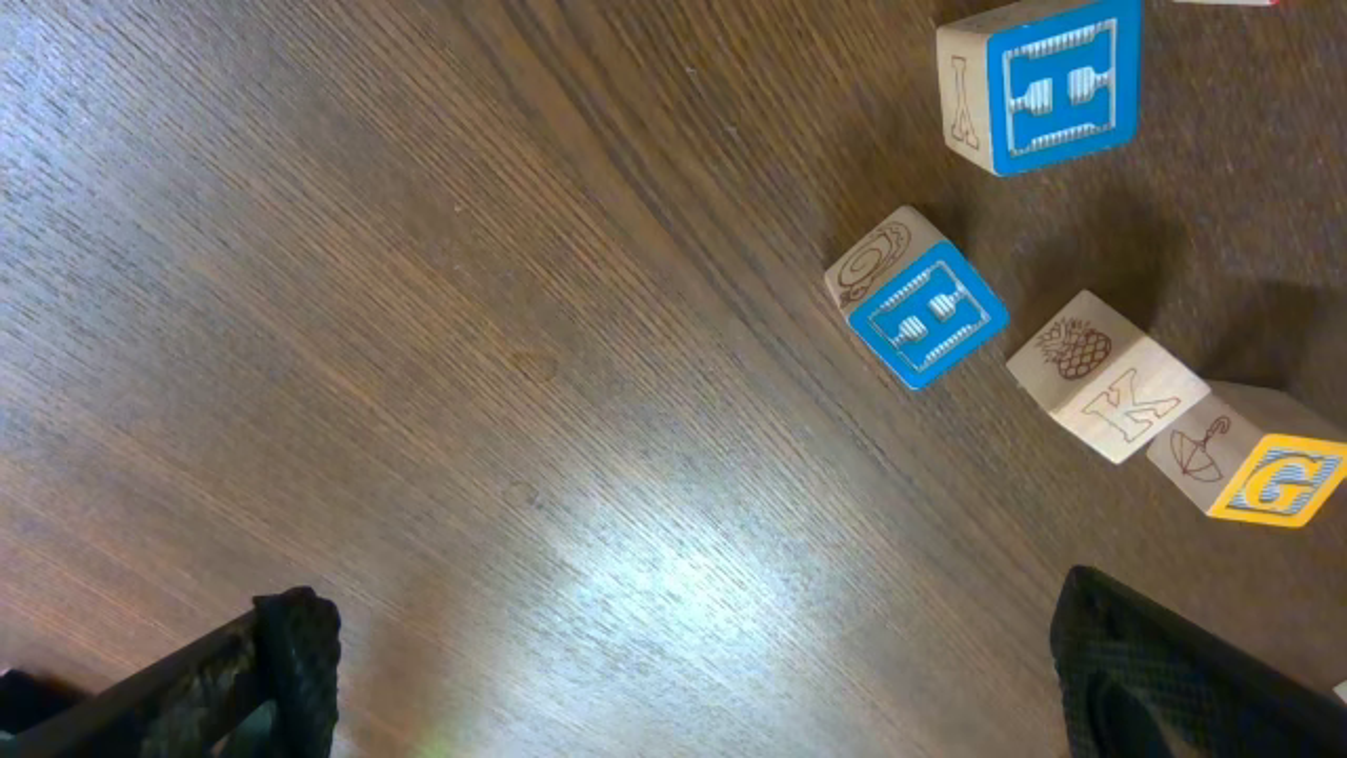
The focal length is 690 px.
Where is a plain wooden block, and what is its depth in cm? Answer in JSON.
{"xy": [1097, 371], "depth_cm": 17.5}
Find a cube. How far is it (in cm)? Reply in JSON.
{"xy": [1251, 453], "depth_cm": 18.6}
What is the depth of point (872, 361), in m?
0.207
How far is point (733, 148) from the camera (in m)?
0.175
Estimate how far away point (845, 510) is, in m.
0.236
